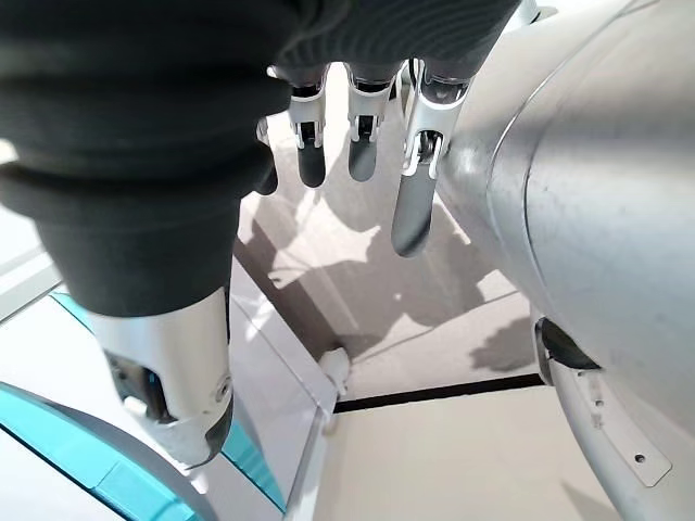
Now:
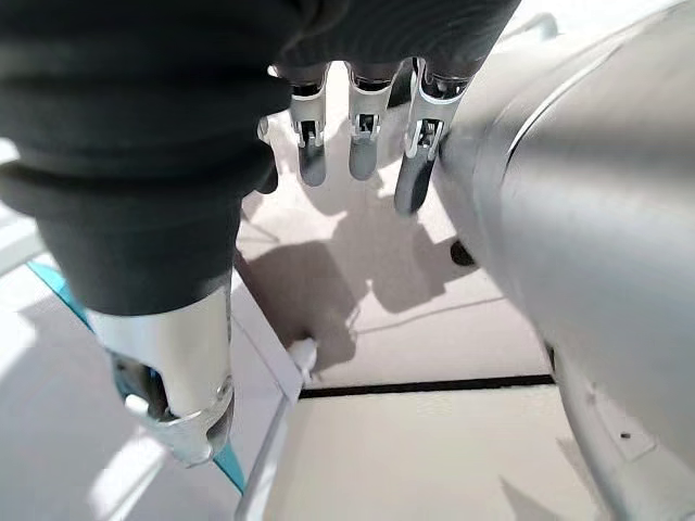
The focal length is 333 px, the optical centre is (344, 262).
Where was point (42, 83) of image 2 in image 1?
on the gripper
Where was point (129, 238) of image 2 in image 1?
on the gripper
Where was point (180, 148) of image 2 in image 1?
on the gripper
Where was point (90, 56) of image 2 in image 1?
on the gripper
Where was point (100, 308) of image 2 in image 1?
on the gripper
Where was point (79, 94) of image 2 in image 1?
on the gripper
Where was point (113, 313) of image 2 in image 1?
on the gripper
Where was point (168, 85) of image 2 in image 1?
on the gripper
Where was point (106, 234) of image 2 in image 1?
on the gripper
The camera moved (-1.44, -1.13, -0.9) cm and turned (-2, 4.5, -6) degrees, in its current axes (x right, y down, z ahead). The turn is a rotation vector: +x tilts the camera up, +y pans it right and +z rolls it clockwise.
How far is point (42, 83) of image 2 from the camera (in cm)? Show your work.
Same point in image 1: it moves with the camera, so can't triangulate
Depth: about 4.1 cm
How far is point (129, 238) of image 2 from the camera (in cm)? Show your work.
Same point in image 1: it moves with the camera, so can't triangulate
Depth: about 5.3 cm
